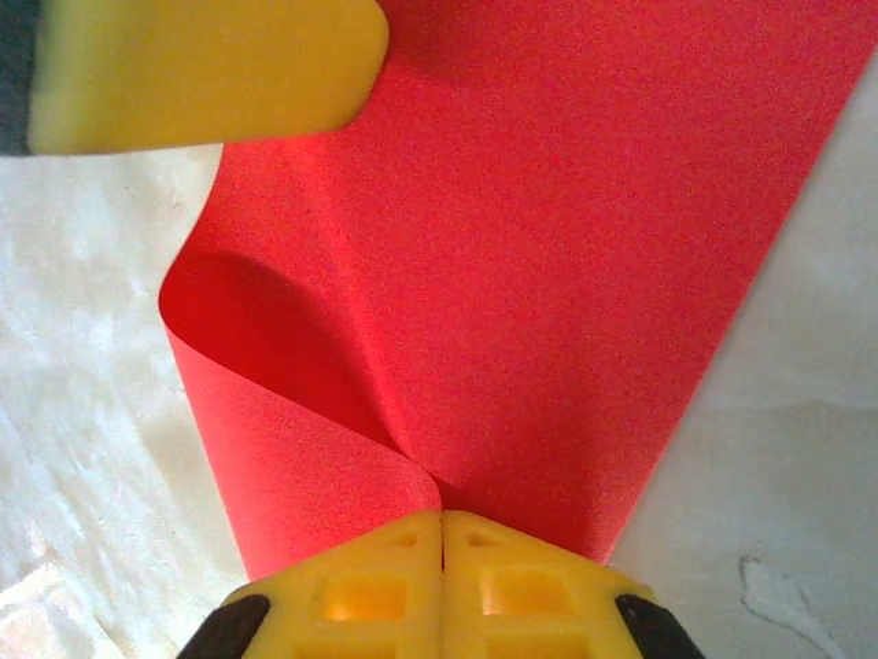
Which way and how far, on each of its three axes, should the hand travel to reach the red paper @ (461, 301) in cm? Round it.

Right: 0cm; up: 4cm; forward: 1cm.

